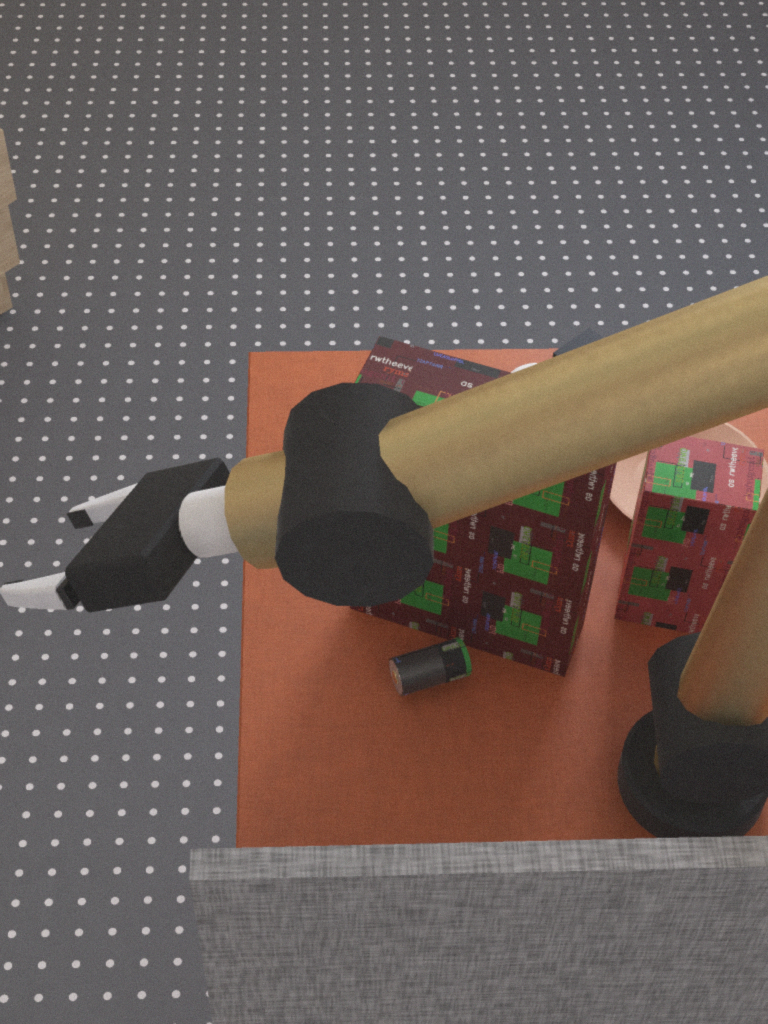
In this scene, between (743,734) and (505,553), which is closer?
(743,734)

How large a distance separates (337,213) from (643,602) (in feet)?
6.00

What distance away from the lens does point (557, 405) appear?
2.799 ft

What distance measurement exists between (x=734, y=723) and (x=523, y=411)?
1.231 feet

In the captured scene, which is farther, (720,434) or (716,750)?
(720,434)

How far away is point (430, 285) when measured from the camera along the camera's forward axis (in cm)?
288.9

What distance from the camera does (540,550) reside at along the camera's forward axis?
1.21 meters

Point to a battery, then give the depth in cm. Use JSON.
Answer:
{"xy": [430, 666], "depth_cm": 128.5}

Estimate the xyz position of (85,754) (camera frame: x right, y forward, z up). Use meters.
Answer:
(-0.426, 2.250, -0.346)

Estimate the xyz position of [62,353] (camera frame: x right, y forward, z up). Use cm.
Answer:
(-56.3, 275.8, 27.7)

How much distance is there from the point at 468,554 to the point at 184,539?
0.34 metres

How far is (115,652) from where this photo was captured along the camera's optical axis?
236.2 centimetres

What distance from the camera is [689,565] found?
1.28 metres

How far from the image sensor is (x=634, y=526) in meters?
1.28

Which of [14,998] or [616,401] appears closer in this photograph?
[616,401]

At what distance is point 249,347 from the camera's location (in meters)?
2.78

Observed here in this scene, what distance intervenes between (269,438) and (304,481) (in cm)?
61.1

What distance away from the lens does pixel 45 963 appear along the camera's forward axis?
6.731 ft
